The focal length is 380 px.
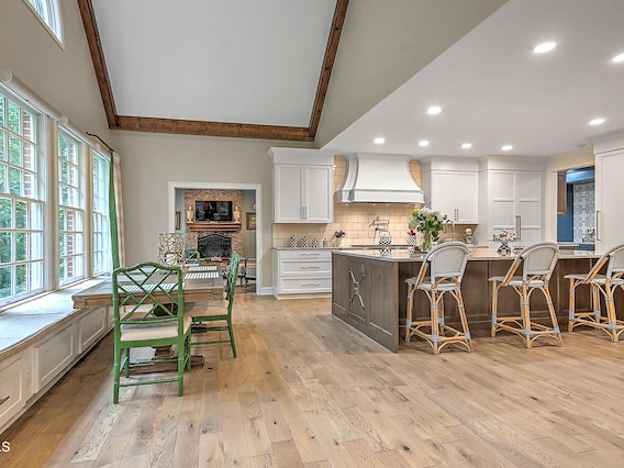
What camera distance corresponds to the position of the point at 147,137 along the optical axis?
6.41 m

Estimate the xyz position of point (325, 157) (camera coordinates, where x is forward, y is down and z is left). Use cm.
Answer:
(676, -135, -24)

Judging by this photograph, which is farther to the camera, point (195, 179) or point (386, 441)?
point (195, 179)

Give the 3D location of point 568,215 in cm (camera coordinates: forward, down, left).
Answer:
(1023, -48, -680)

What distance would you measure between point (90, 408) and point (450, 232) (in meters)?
6.84

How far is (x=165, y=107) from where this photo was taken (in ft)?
20.3

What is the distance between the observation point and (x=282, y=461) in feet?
6.11

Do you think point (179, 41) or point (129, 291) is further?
point (179, 41)

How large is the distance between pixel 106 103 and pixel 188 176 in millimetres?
1633

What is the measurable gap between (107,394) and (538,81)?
4.57 m

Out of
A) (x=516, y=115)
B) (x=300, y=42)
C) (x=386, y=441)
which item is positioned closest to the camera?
(x=386, y=441)

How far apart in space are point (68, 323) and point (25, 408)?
71 cm

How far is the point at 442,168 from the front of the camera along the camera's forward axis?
23.8 ft

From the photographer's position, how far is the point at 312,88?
20.7ft

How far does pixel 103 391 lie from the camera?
2710 mm

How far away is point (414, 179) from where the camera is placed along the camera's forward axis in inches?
297

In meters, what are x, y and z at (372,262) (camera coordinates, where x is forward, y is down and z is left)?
(4.00, 0.29, -0.64)

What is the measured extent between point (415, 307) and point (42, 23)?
4557 millimetres

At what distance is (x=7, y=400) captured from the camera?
6.76ft

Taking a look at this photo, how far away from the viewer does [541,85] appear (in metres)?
3.77

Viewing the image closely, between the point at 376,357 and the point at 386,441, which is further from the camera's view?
the point at 376,357

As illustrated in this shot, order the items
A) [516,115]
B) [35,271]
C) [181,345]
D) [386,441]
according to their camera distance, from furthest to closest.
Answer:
[516,115], [35,271], [181,345], [386,441]

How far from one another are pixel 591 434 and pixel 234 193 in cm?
996
